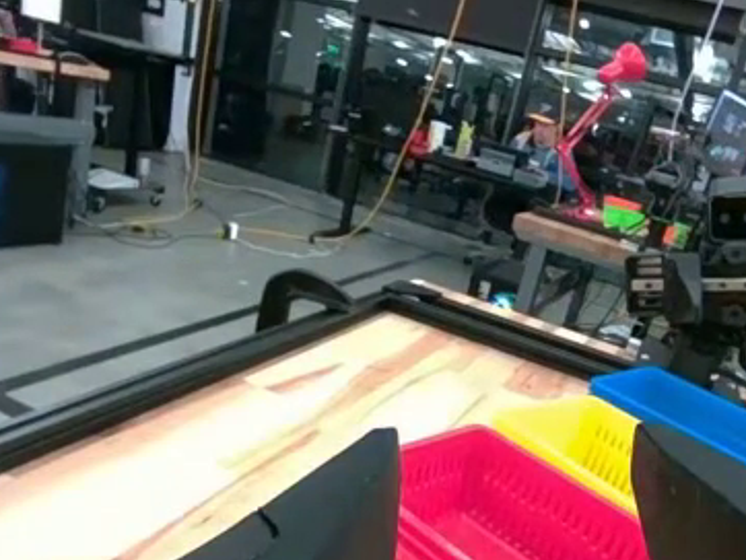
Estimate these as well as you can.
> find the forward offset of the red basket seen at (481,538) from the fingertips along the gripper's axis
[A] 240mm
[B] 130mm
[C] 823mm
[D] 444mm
A
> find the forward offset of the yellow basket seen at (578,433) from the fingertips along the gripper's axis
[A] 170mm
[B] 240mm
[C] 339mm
C
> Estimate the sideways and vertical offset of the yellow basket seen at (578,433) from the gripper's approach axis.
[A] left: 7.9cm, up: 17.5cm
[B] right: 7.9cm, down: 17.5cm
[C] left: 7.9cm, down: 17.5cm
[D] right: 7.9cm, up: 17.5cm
B
